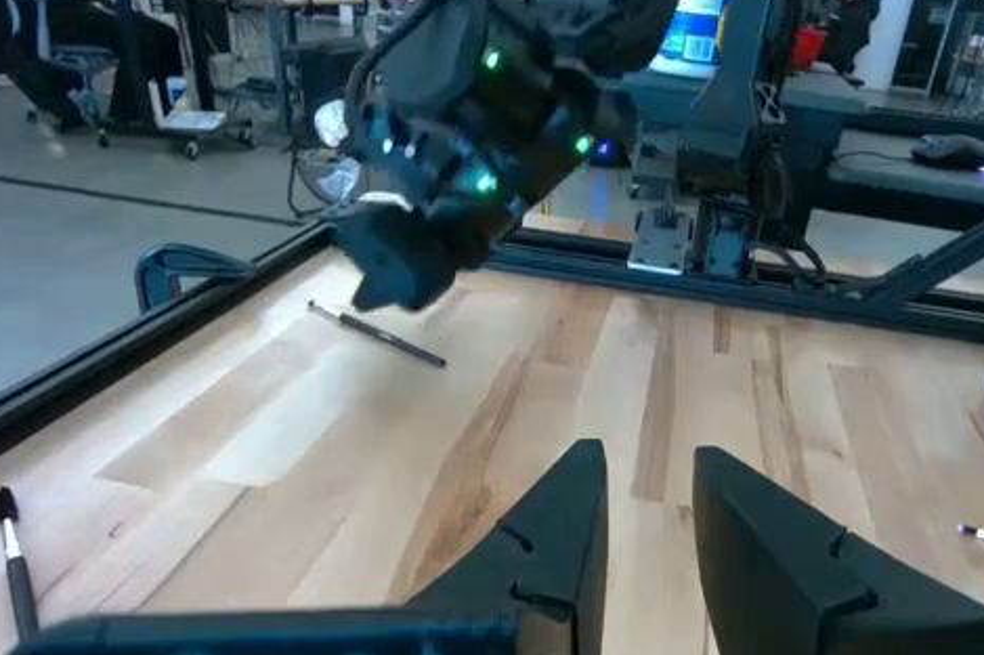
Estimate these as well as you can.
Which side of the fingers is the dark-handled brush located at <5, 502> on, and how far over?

Left 0.283 m.

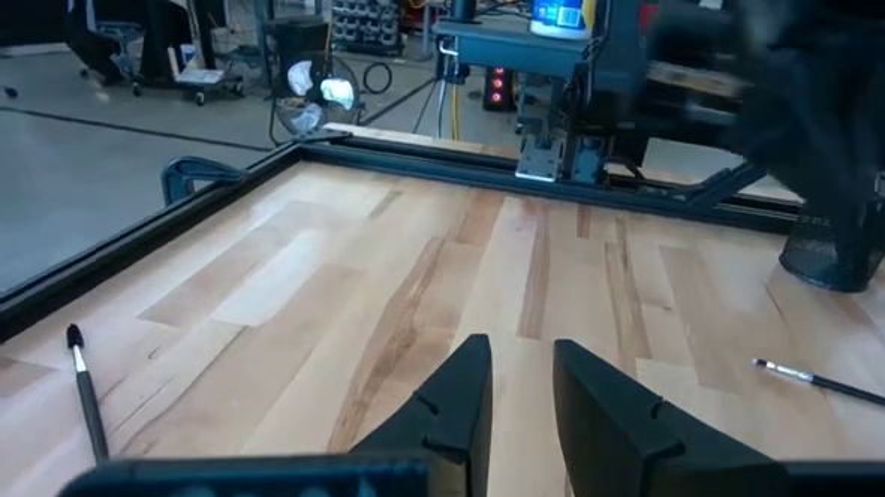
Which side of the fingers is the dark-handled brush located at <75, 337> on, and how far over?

Left 0.274 m.

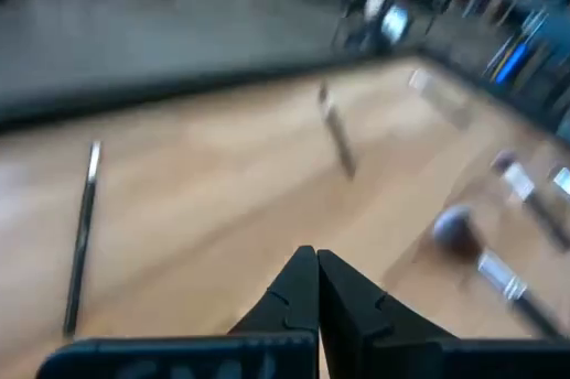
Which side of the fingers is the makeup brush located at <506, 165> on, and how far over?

Right 0.230 m.

